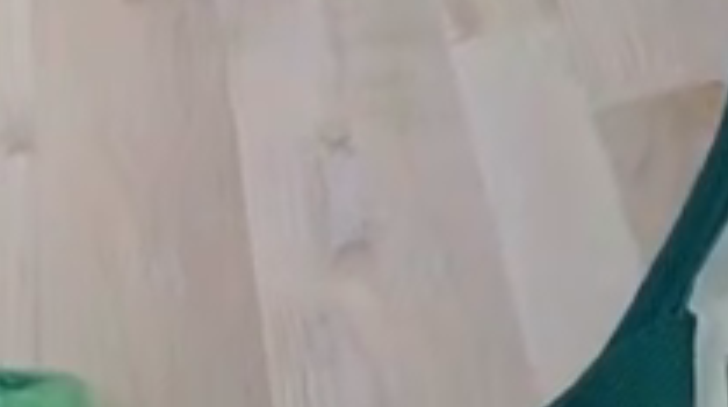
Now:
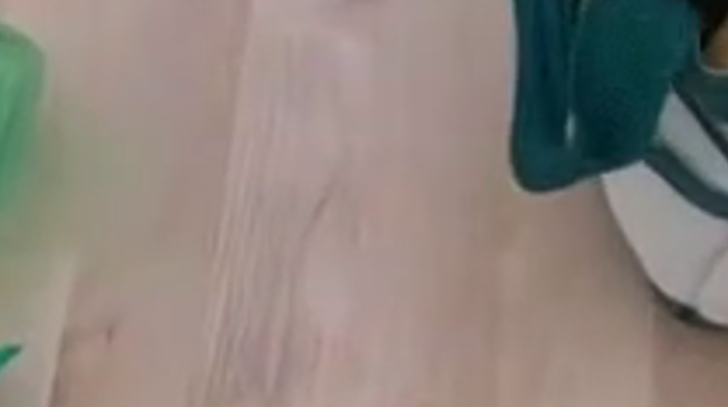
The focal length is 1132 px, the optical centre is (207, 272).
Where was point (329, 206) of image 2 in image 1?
out of view
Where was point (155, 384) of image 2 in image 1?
out of view
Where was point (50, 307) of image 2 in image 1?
out of view
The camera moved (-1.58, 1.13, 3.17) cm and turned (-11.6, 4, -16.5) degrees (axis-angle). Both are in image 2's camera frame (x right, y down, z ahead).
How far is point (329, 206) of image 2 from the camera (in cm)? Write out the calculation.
Match in image 1: out of view, so can't triangulate
Estimated depth ≈ 37.7 cm
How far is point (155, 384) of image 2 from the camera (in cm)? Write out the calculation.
Match in image 1: out of view, so can't triangulate
Estimated depth ≈ 36.5 cm
